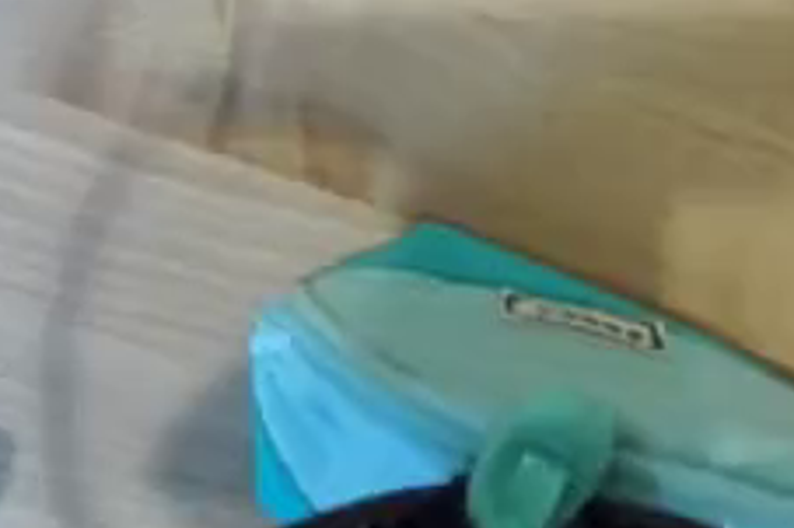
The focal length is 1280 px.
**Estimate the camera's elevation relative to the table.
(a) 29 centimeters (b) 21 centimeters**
(a) 29 centimeters

